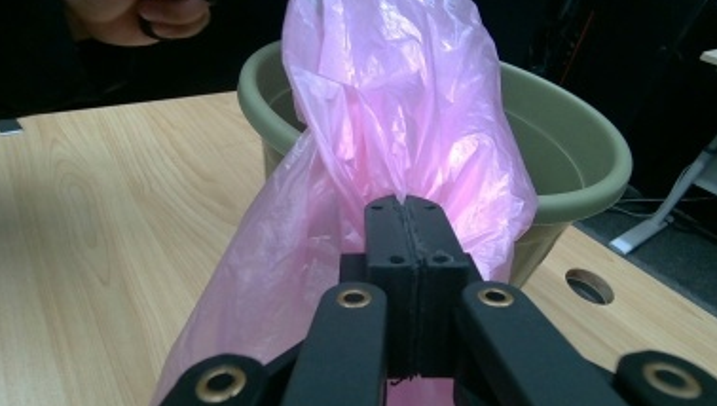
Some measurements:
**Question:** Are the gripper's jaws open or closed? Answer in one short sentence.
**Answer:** The gripper's jaws are closed together.

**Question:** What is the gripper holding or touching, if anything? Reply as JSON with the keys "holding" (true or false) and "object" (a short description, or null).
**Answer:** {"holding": true, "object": "thin pink plastic bag"}

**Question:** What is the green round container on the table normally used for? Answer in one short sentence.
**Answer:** It looks like a bin or plant pot, normally used for holding rubbish or a plant.

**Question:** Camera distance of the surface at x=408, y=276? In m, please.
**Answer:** 0.079 m

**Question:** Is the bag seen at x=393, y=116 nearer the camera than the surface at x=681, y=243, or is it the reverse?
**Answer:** The bag seen at x=393, y=116

